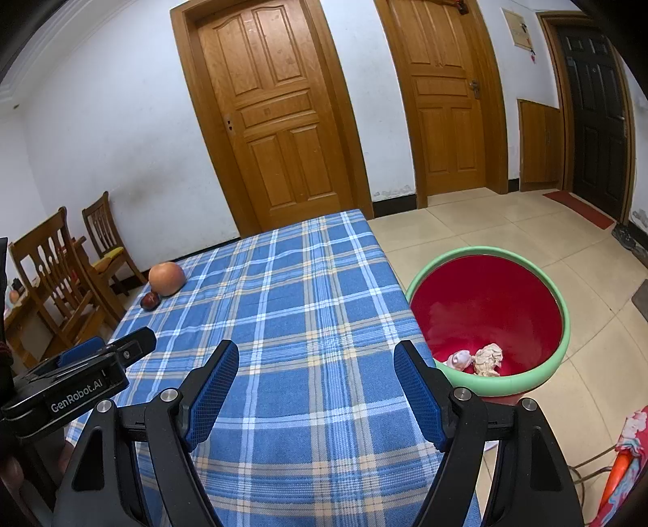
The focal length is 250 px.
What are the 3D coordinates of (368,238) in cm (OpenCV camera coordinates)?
(8.3, -6.4, 41.2)

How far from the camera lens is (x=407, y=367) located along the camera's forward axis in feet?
0.325

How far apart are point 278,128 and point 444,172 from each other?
1.383m

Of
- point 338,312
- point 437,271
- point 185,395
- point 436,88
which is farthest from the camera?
point 436,88

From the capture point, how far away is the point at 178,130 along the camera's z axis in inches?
49.31

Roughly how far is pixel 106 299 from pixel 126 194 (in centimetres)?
85.1

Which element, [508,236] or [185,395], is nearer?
[185,395]

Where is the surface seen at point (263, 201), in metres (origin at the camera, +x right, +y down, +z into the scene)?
(-0.431, -0.590, 1.861)

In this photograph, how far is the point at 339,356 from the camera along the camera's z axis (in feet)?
0.804

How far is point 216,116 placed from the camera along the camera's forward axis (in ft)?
4.489

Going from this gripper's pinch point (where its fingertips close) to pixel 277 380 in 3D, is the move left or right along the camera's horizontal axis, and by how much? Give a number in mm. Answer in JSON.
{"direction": "left", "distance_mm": 43}

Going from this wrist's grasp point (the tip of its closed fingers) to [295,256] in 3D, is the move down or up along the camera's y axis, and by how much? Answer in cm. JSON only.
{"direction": "up", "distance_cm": 7.3}

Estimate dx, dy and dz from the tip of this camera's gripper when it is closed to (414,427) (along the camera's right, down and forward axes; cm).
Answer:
(7.6, 8.5, 3.7)

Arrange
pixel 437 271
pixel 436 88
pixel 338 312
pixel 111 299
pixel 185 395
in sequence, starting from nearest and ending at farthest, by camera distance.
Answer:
1. pixel 185 395
2. pixel 338 312
3. pixel 437 271
4. pixel 111 299
5. pixel 436 88

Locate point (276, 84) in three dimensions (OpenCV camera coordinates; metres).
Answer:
(-0.295, -1.343, 1.348)

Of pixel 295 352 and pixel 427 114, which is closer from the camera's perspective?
pixel 295 352

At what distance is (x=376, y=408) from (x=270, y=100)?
6.130 feet

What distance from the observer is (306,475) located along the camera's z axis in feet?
0.502

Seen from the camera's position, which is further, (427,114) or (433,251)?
(427,114)

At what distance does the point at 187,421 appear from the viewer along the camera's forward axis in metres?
0.063

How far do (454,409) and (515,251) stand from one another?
1500 mm

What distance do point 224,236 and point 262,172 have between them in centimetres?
55.8

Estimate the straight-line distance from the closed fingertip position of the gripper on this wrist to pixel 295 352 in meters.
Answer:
0.145

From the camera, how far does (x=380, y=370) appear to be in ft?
0.721

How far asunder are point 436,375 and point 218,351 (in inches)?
3.61

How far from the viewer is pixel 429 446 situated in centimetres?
14.9

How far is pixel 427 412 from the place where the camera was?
0.244 ft
